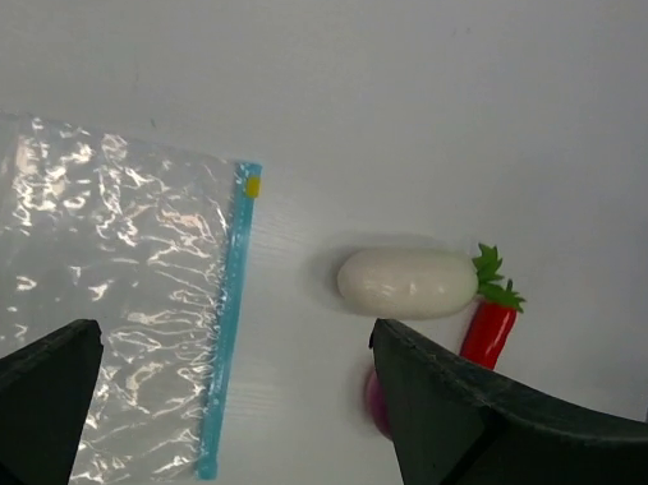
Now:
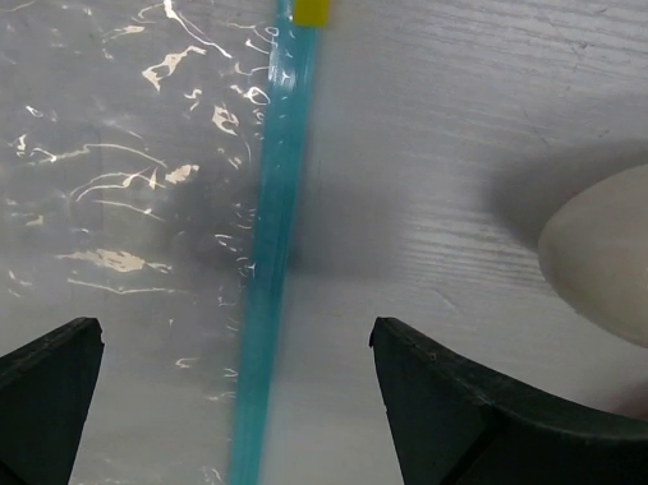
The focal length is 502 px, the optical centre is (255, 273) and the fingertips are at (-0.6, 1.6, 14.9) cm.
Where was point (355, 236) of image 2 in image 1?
[259, 290]
